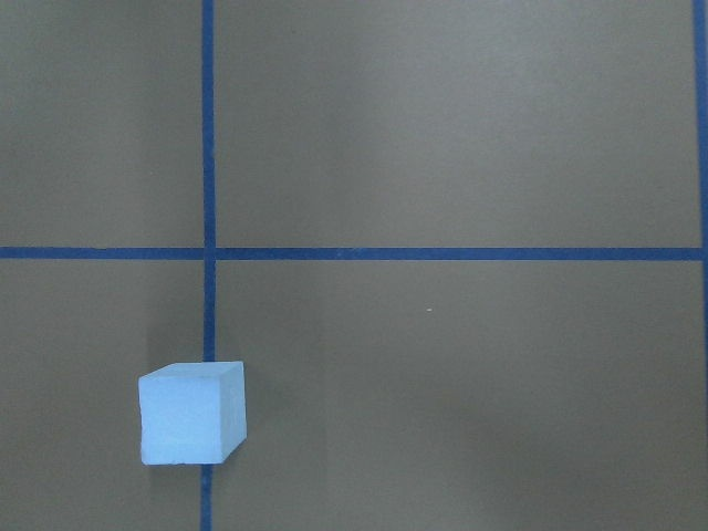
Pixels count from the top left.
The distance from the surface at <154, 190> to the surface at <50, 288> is 12.2 centimetres.
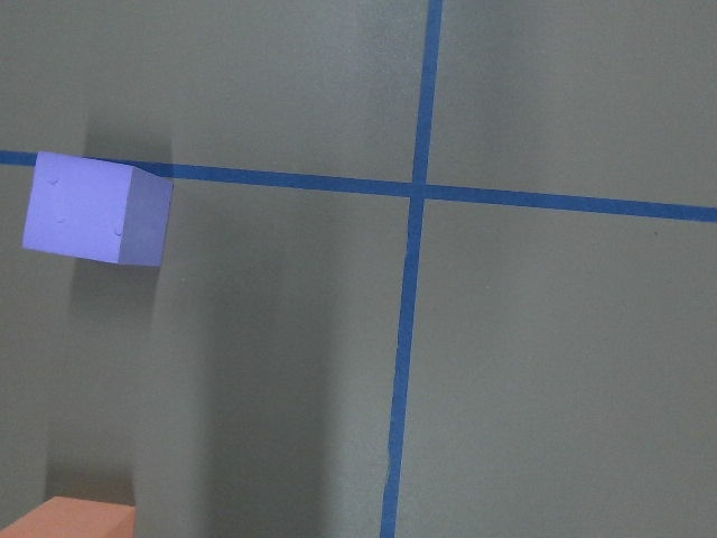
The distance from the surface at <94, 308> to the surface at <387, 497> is 24.5 centimetres.
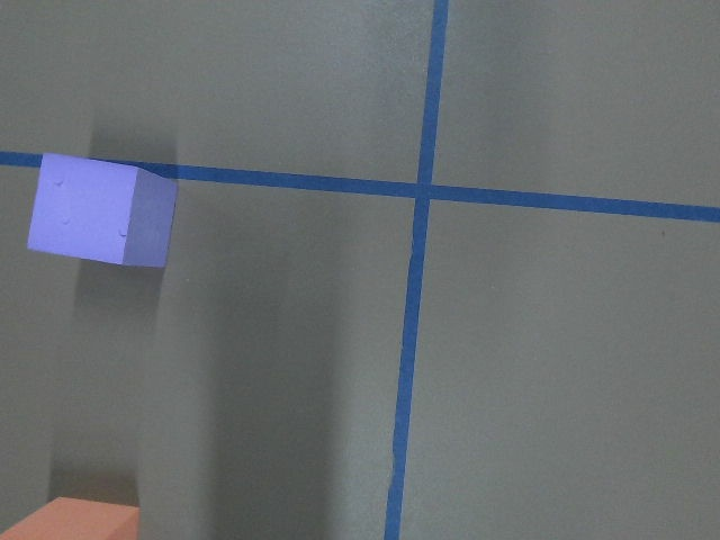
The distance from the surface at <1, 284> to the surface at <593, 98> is 43.9 centimetres.
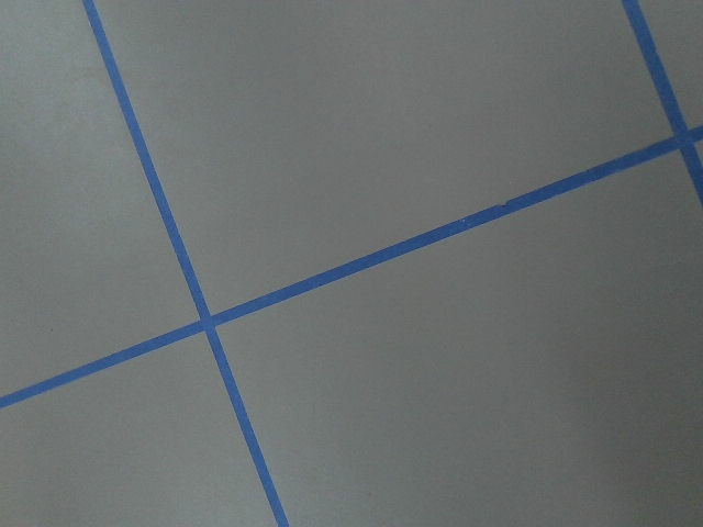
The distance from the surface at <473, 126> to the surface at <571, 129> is 7.2 centimetres.
